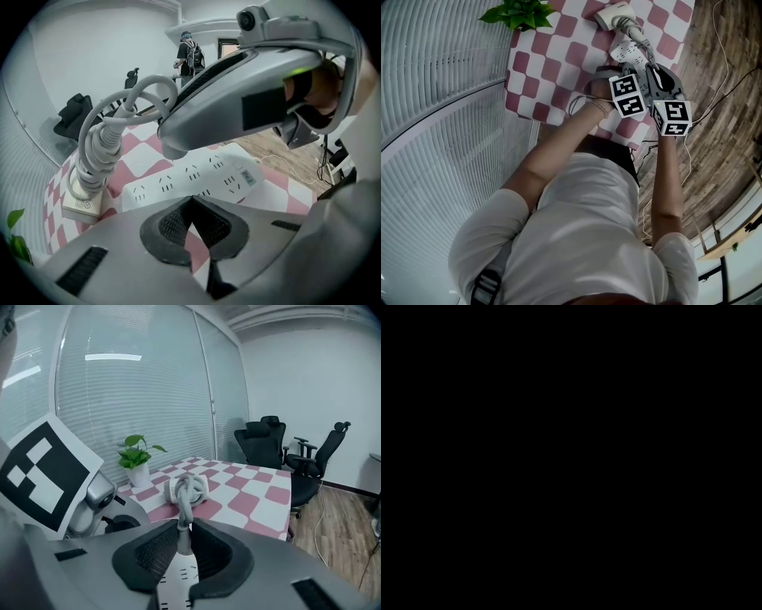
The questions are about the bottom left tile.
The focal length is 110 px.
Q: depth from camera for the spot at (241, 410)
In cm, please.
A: 142.4
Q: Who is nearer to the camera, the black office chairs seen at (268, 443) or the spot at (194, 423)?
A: spot at (194, 423)
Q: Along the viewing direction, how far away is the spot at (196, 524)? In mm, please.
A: 85
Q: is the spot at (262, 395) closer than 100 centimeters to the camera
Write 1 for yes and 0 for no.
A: 0
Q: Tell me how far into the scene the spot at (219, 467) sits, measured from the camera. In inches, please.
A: 19.9
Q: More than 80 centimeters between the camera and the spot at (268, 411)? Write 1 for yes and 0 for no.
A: 1
